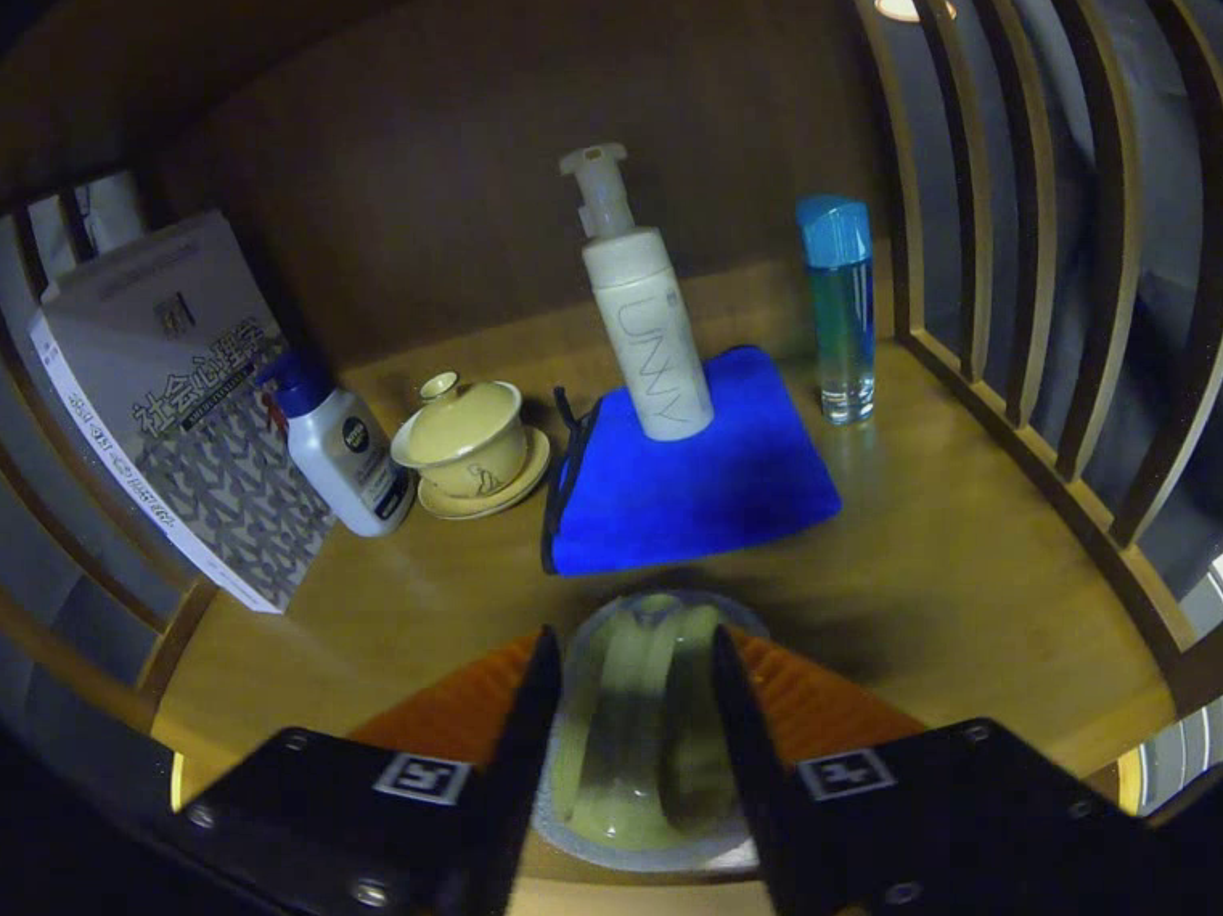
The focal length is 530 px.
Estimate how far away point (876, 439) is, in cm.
27.4
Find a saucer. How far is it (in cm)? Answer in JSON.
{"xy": [497, 500], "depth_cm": 28.6}
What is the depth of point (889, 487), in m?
0.240
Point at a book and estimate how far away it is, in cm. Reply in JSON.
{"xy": [190, 408], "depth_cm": 22.0}
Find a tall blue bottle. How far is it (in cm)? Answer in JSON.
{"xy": [841, 304], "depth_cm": 24.7}
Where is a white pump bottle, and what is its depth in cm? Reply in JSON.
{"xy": [646, 328], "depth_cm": 26.6}
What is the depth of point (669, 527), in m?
0.238
